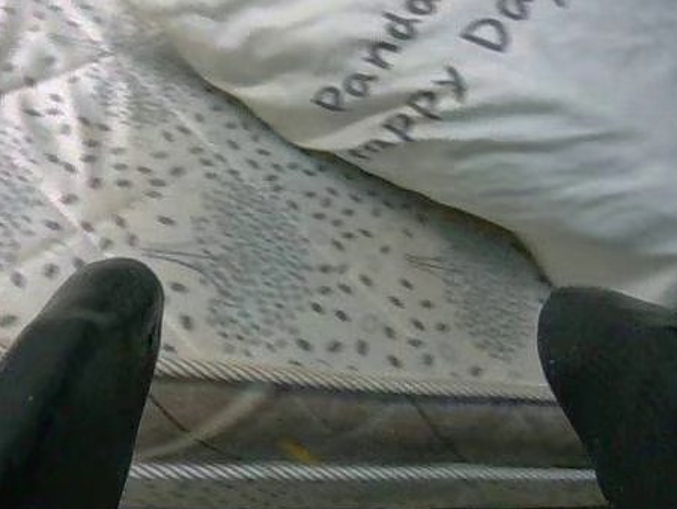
Question: Is point (443, 17) or is point (491, 259) the farther one from the camera? Format: JSON
Answer: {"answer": "point (491, 259)"}

Question: Please estimate how far the pillow at (491, 68) lies from point (443, 17). Use mm. Format: JSON
Answer: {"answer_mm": 40}

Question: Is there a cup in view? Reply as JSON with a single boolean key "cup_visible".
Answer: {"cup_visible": false}

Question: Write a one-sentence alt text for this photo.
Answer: Two black gripper fingers reach toward a patterned mattress with a white pillow on it.

Question: In the actual world, point (402, 482) is how far from point (333, 29) (mm)? Format: JSON
Answer: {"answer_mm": 283}

Question: point (542, 463) vs the pillow at (491, 68), which is further away
Format: JSON
Answer: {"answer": "point (542, 463)"}

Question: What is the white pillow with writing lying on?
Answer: A patterned mattress

